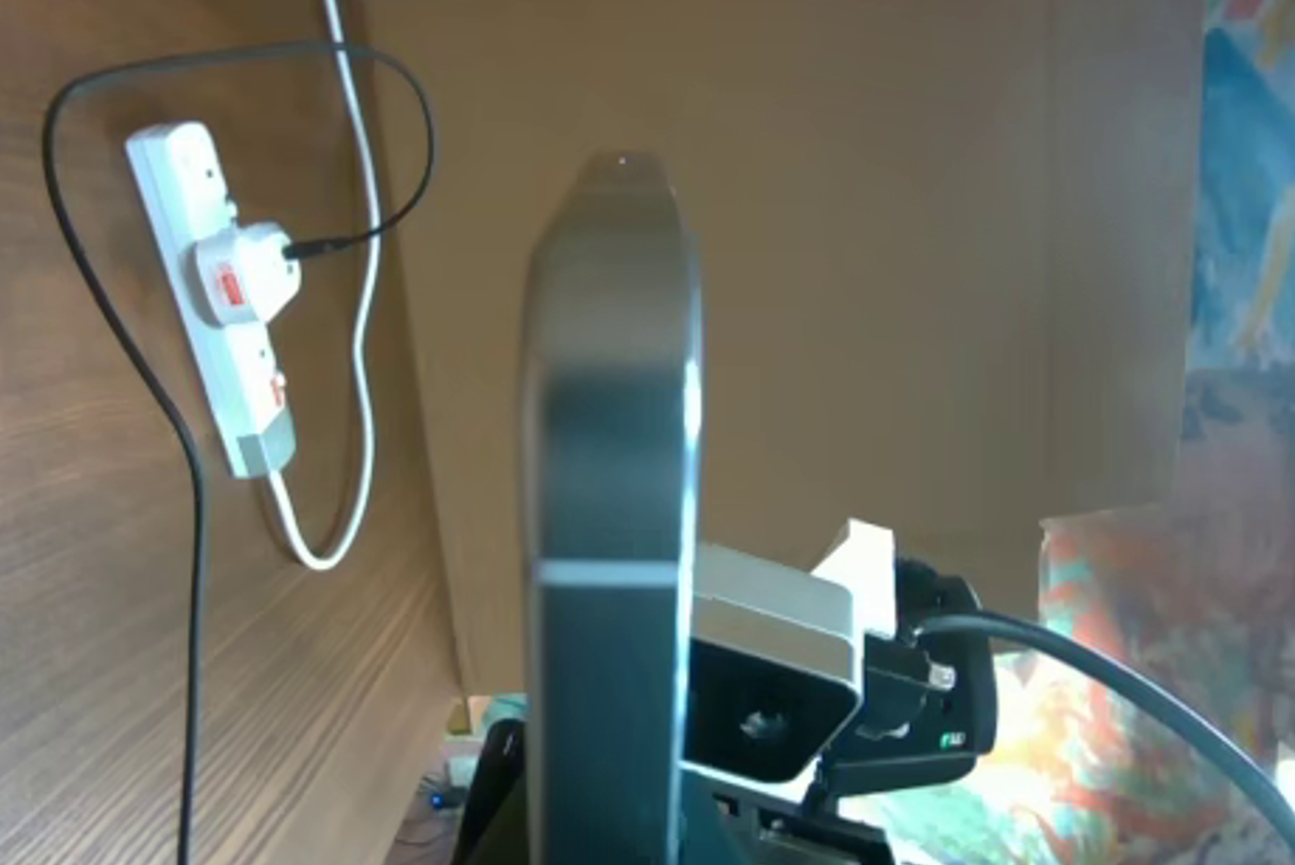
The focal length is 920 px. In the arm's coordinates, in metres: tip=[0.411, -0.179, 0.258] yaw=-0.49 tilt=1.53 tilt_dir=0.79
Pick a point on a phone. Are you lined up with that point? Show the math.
Phone: pixel (615, 548)
Spot straight below the gripper: left of the image
Error right in the image ≈ -0.050 m (as if seen from straight overhead; perspective puts the point's pixel right of the landing spot)
Error up in the image ≈ -0.010 m
Image right, in the arm's axes = (cos(yaw), sin(yaw)) = (cos(-0.49), sin(-0.49)) = (0.882, -0.471)
Image up, in the arm's axes = (-sin(yaw), cos(yaw)) = (0.471, 0.882)
Move = error right * image right + error up * image up = -0.050 * (0.882, -0.471) + (-0.010) * (0.471, 0.882) = (-0.049, 0.015) m
Target = tip + move = (0.411, -0.179) + (-0.049, 0.015) = (0.362, -0.164) m
Length of the move = sqrt((-0.049)^2 + 0.015^2) = 0.051 m
Lined up (within 0.02 m)? 0.051 >= 0.02, so no
